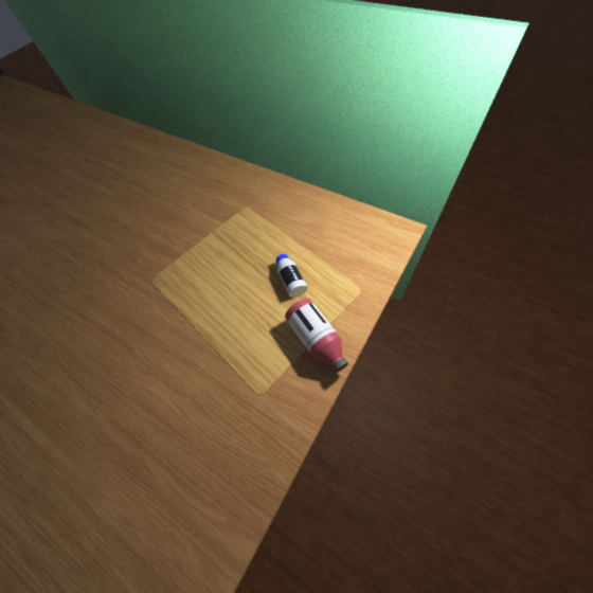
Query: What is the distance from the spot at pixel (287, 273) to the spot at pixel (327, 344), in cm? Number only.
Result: 19
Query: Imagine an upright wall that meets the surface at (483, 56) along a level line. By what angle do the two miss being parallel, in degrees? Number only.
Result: 0
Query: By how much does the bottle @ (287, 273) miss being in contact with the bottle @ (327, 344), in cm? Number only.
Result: 4
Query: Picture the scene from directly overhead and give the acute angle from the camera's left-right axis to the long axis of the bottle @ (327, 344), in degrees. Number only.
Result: 57
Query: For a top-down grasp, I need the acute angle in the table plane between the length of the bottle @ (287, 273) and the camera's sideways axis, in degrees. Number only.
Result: 67
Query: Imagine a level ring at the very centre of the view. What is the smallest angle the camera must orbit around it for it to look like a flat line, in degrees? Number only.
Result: 61
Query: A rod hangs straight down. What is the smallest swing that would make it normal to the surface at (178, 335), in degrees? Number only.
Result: 0
